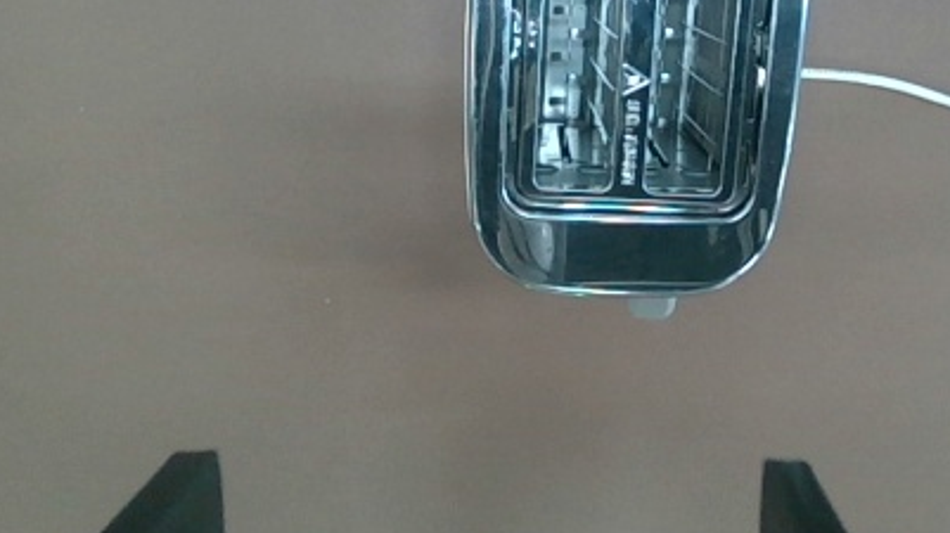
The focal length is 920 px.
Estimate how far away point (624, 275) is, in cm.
44.4
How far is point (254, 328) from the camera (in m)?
0.631
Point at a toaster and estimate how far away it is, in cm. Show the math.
Position in the image: (645, 27)
Edge pixels: (468, 18), (801, 39)
Size in pixels = sqrt((801 - 468)^2 + (39 - 18)^2) = 334 px
Real size: about 15.4 cm
Depth = focal length * real size / size in pixels = 920 * 15.4 / 334 = 42.4 cm
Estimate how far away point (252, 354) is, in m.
0.635
